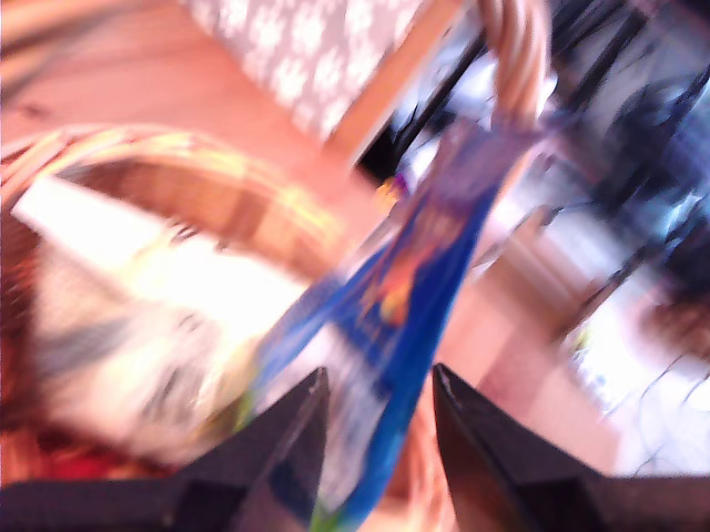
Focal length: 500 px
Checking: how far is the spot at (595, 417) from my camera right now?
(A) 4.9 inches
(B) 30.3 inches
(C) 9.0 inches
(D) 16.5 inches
D
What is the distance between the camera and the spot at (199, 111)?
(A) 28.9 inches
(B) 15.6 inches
B
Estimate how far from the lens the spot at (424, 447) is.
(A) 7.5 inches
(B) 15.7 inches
A
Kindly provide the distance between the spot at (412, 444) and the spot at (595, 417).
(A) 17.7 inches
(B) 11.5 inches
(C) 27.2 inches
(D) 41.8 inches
B
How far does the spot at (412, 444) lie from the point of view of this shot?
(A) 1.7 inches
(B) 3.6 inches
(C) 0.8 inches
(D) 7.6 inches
D
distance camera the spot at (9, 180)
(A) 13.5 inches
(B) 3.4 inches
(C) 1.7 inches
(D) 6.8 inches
D
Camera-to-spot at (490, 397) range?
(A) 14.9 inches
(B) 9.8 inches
A
